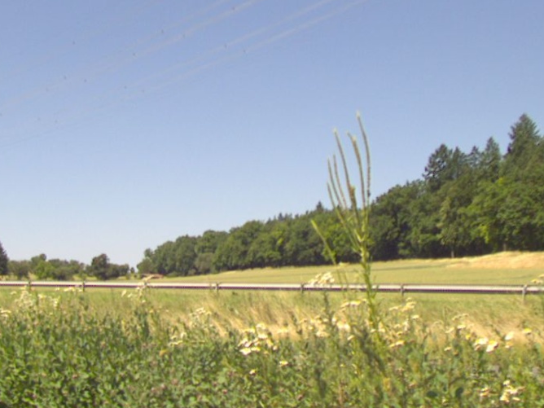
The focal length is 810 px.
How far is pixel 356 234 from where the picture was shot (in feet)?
10.3

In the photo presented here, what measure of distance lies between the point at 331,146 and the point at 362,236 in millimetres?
349

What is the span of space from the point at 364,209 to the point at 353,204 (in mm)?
46

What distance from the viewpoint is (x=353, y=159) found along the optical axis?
3.13 m

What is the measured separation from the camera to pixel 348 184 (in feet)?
10.3

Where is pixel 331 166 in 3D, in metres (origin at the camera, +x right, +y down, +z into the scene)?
(0.22, -0.13, 3.19)

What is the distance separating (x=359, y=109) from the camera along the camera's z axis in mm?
3149

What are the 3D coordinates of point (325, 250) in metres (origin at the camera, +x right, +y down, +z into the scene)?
(0.24, 0.21, 3.81)

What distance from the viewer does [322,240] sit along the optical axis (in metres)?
3.84

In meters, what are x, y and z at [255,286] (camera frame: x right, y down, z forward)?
(-0.68, 3.14, 31.88)

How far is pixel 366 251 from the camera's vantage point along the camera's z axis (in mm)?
3123

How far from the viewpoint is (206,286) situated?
3312 centimetres

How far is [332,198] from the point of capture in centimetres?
319

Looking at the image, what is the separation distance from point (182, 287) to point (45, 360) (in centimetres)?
3067

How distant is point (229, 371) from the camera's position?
3985 mm
